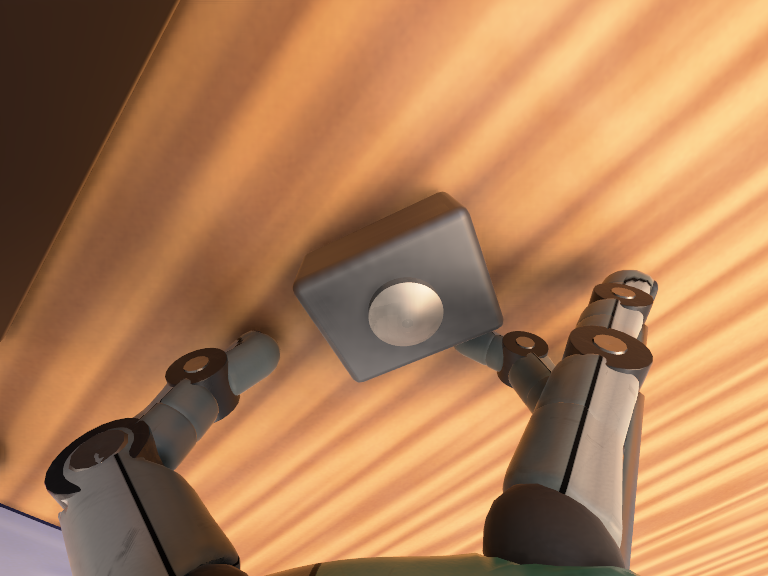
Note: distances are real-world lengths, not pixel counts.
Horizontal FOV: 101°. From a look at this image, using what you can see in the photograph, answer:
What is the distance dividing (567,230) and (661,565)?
0.299 m

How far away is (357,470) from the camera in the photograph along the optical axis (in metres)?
0.156

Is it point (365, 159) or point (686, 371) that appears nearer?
point (365, 159)

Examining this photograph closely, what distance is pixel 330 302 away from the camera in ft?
0.275

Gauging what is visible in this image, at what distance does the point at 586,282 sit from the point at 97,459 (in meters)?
0.147

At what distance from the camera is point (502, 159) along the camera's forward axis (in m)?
0.093

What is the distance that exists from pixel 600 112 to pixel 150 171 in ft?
0.418

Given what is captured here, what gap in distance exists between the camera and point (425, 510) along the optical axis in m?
0.178

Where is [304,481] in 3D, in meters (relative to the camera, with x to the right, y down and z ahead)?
(-0.040, 0.097, 0.158)

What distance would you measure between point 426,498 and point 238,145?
187 millimetres

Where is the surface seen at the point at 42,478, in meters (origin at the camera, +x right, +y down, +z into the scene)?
(-0.155, 0.086, 0.143)

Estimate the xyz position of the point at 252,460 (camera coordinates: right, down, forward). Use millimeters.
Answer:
(-62, 81, 147)

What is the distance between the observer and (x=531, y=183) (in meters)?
0.097

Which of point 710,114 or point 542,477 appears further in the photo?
point 710,114

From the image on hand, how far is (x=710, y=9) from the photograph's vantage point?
8.0 cm

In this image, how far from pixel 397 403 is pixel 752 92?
152 millimetres

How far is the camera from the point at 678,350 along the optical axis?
13.4cm

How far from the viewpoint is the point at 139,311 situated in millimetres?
108

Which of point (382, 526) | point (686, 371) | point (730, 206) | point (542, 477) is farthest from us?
point (382, 526)

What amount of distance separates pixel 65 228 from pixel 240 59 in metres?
0.072

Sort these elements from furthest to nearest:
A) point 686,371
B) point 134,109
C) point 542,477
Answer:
point 686,371, point 134,109, point 542,477

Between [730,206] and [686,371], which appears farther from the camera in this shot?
[686,371]

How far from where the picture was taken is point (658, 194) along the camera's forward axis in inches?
3.99
